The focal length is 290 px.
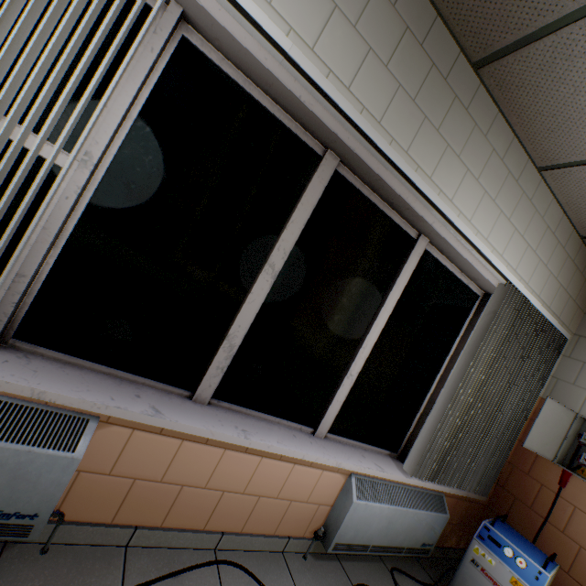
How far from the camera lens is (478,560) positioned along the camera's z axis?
2.20 m

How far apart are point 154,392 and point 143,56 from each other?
1540mm

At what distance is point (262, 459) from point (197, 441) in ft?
1.42

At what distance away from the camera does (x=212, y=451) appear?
1612mm

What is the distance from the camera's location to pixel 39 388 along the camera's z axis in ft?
3.73

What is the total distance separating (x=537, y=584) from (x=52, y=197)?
3.55 metres

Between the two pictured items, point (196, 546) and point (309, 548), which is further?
point (309, 548)

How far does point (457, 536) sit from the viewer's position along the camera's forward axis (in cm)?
293

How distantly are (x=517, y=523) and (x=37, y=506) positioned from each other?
3793mm

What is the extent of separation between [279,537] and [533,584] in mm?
1760

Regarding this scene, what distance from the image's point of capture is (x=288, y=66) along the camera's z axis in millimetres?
1315

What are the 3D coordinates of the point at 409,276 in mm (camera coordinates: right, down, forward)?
(852, -117, 2139)

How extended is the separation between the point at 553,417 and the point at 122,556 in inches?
135

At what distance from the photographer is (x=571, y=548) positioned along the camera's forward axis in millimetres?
2469

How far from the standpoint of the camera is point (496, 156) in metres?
2.07

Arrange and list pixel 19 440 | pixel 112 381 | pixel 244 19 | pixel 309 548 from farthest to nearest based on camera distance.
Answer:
pixel 309 548
pixel 112 381
pixel 244 19
pixel 19 440

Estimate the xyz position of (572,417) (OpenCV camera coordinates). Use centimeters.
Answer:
(257, 114, 269)

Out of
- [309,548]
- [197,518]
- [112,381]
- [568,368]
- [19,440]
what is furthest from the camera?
[568,368]

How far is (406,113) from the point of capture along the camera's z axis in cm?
169

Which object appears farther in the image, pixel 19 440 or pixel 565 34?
pixel 565 34

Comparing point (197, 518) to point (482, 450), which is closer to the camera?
point (197, 518)

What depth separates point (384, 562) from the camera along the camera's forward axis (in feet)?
7.75

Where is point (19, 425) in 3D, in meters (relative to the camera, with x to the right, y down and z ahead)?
(-1.06, 0.52, 1.14)
